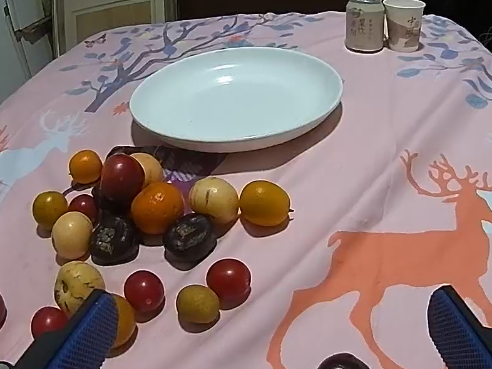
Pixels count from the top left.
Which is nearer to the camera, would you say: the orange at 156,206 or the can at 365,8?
The orange.
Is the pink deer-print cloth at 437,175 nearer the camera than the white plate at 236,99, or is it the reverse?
The pink deer-print cloth is nearer the lens.
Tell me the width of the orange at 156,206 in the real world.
Roughly 0.046 m.
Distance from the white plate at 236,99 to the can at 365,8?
About 0.271 m.
